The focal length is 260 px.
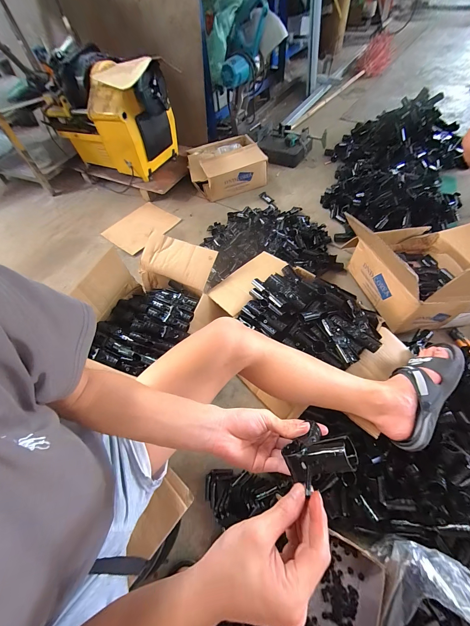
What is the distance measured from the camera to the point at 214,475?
2.068 ft

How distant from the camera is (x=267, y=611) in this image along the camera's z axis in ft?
0.674

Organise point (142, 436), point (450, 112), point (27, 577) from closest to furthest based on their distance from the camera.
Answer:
point (27, 577), point (142, 436), point (450, 112)

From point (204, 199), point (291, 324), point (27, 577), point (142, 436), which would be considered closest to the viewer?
point (27, 577)

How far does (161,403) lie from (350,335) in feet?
1.636

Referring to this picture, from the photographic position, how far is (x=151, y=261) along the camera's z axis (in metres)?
0.869

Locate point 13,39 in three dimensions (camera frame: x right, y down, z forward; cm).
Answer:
(-139.0, -171.5, 160.6)

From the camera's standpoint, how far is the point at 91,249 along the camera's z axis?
118.6cm

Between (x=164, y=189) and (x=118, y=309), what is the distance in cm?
76.5

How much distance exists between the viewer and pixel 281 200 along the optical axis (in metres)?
1.273

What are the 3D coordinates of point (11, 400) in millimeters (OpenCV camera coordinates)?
(-209, 82, 239)

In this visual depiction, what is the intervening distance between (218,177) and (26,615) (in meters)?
1.326

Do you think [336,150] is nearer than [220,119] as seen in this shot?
Yes

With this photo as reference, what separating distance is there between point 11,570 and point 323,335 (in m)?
0.632

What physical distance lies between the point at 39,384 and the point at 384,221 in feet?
3.926

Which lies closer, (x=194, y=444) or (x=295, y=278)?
(x=194, y=444)

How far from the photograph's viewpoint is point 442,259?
91.4cm

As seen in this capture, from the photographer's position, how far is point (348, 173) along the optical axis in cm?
118.4

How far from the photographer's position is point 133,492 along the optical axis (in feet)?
1.482

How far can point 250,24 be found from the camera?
4.000ft

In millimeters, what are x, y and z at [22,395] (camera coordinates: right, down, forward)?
(-212, 82, 256)

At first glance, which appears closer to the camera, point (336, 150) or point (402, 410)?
point (402, 410)

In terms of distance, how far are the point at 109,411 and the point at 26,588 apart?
6.67 inches
